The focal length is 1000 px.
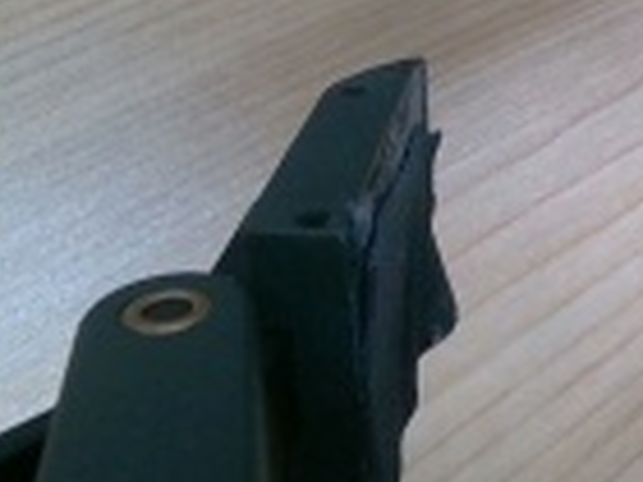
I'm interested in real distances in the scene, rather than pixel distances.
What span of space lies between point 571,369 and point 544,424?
0.010m

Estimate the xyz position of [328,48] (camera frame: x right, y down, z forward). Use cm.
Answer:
(0.2, -3.4, 17.8)

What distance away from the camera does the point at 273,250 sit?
7.7cm

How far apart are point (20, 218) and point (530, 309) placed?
0.272 feet

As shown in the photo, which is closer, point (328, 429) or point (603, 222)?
point (328, 429)

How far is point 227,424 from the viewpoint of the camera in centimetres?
6.5

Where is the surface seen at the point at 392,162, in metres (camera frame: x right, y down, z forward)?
(0.007, -0.007, 0.090)

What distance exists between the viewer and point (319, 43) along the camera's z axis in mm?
178

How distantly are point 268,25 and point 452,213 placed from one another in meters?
0.046

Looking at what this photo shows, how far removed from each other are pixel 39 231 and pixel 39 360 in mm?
20

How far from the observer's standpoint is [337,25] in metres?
0.179

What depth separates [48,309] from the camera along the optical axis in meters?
0.165

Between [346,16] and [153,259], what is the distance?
0.054m

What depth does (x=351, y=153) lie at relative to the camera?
8.8 centimetres

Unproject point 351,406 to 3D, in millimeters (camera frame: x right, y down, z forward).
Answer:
(3, 13, 80)

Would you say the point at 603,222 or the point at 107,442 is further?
the point at 603,222

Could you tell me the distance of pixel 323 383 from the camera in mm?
80

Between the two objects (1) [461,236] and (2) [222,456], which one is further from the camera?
(1) [461,236]

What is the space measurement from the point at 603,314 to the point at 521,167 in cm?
3.0

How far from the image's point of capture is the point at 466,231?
174 mm

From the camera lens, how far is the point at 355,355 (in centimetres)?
7.9
